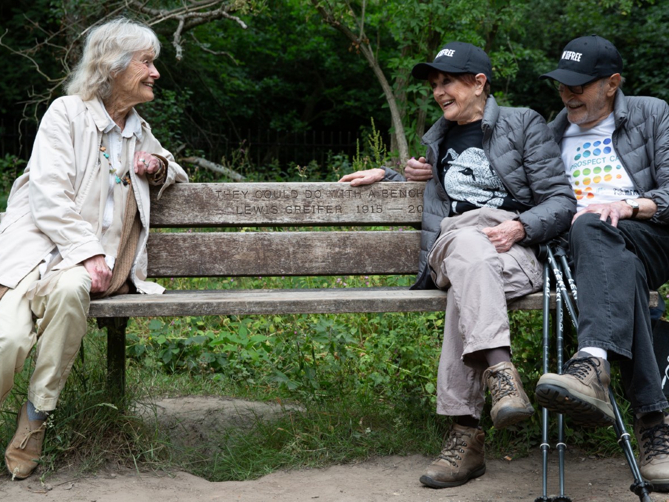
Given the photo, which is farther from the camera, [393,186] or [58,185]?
[393,186]

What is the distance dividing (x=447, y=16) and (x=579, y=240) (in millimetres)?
4771

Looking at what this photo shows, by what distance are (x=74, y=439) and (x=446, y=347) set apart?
1.55 meters

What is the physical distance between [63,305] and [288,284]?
261 centimetres

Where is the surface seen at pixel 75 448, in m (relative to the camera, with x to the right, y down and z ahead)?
(-1.05, 0.80, 3.33)

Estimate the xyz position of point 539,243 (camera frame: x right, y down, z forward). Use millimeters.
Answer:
(854, -29, 3404)

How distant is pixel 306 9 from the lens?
8.65 meters

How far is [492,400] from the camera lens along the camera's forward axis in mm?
2948

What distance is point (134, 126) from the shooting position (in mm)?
3589

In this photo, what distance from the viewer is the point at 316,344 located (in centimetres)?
483

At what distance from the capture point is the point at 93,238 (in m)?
3.29

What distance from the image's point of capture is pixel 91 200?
11.1 feet

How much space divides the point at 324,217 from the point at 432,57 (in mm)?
4613

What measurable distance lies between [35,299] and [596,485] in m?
2.29

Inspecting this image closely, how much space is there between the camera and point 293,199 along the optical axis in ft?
12.9

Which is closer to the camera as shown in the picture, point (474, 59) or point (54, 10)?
point (474, 59)

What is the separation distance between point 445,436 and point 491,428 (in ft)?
0.67

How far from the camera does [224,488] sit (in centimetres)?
323

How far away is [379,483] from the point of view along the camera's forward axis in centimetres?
324

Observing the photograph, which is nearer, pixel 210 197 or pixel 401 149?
pixel 210 197

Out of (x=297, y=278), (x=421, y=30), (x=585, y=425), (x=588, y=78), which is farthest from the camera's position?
(x=421, y=30)

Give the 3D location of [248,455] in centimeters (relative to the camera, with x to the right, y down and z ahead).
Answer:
(-38, 89, 357)

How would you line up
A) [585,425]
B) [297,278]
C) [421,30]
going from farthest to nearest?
1. [421,30]
2. [297,278]
3. [585,425]
